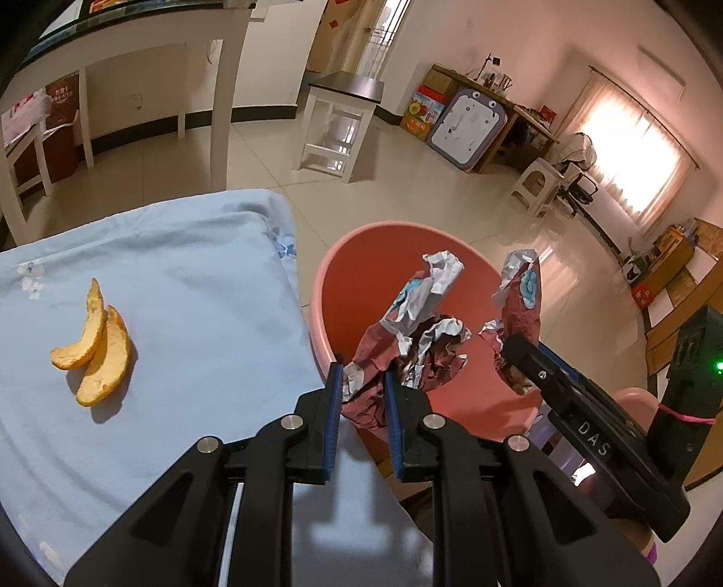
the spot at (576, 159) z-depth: 103.8 inches
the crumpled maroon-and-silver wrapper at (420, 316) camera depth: 4.6 inches
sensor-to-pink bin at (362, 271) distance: 10.2 inches
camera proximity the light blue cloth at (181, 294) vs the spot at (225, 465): the spot at (225, 465)
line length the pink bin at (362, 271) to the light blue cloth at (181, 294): 6.3 inches
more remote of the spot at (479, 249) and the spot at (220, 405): the spot at (479, 249)
